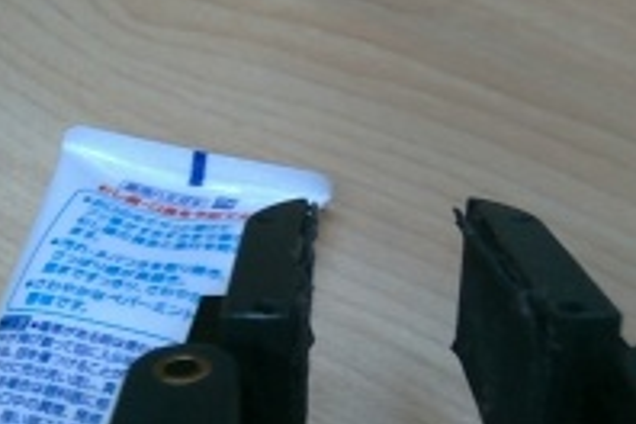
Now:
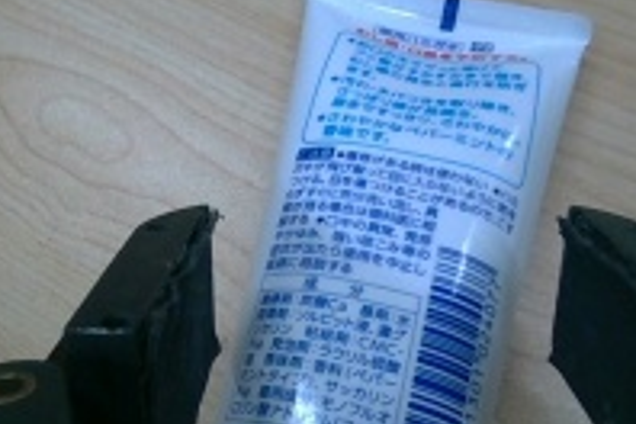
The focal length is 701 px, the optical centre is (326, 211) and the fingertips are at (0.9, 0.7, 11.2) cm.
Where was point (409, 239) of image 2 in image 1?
[78, 419]
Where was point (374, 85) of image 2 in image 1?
[93, 248]
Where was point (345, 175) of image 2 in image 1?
[32, 347]
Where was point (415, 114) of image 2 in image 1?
[125, 279]
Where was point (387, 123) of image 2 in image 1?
[90, 291]
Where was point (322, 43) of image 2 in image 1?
[57, 202]
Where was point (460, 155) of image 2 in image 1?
[153, 325]
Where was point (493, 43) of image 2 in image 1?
[237, 199]
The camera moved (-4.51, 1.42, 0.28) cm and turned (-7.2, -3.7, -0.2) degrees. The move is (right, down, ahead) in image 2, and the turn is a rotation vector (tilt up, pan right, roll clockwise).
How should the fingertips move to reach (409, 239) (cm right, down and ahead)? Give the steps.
Match in image 1: (78, 419)
Lens distortion: small
With the camera's turn undone = (78, 419) rotated by (7.2, 3.7, 0.2) degrees = (134, 322)
Disparity in x = 134 - 409 = -275 px
Pixels from centre = 134 - 326 = -192 px
Depth = (focal length · move right - pixels from centre · move ahead) / disparity = (701 · (-4.51) - (-192) · 0.28) / (-275) = (-3161.51 - (-53.76)) / (-275) = -3107.75 / (-275) = 11.3 cm
Right of the camera = (x - centre x) · depth / focal length = (409 - 326) · 11.3 / 701 = 1.3 cm
Down from the camera = (y - centre y) · depth / focal length = (239 - 211) · 11.3 / 701 = 0.5 cm
From the fingertips = (right, down, depth) - fingertips = (1.3, 0.5, 11.3) - (0.9, 0.7, 11.2) = (0.4, -0.2, 0.1) cm
Between the fingers? yes
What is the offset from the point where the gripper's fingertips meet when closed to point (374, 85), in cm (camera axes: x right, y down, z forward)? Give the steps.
Match in image 1: (93, 248)
Lens distortion: small
With the camera's turn undone = (93, 248) rotated by (7.2, 3.7, 0.2) degrees = (142, 159)
Disparity in x = 142 - 374 = -232 px
Pixels from centre = 142 - 326 = -184 px
Depth = (focal length · move right - pixels from centre · move ahead) / disparity = (701 · (-4.51) - (-184) · 0.28) / (-232) = (-3161.51 - (-51.52)) / (-232) = -3109.99 / (-232) = 13.4 cm
Right of the camera = (x - centre x) · depth / focal length = (374 - 326) · 13.4 / 701 = 0.9 cm
Down from the camera = (y - centre y) · depth / focal length = (85 - 211) · 13.4 / 701 = -2.4 cm
From the fingertips = (right, down, depth) - fingertips = (0.9, -2.4, 13.4) - (0.9, 0.7, 11.2) = (0.0, -3.1, 2.2) cm
Between the fingers? no
